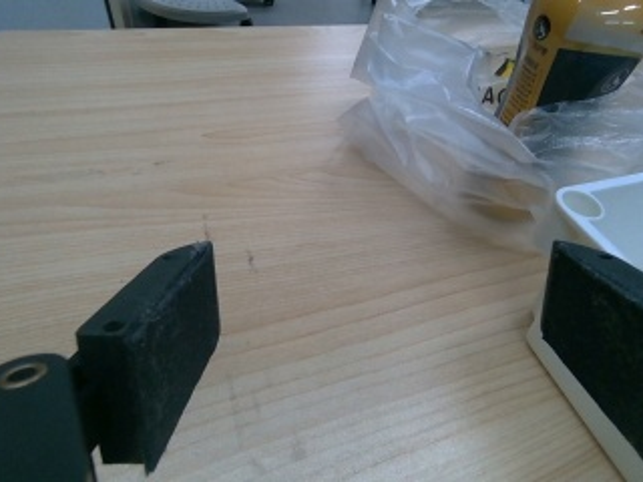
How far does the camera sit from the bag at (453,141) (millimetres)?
205 mm
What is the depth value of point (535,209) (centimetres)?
20.6 cm
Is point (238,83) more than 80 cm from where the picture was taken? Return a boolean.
false
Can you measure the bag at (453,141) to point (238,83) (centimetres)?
22.1 cm
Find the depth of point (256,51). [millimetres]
405 mm
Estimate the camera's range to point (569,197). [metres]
0.174 m
